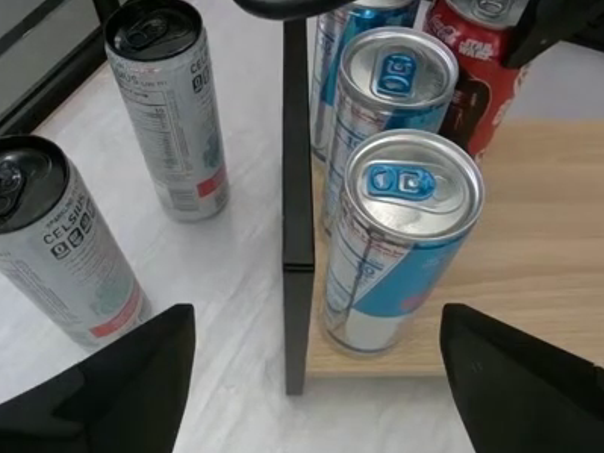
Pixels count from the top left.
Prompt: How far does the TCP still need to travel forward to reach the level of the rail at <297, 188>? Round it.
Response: 3 inches.

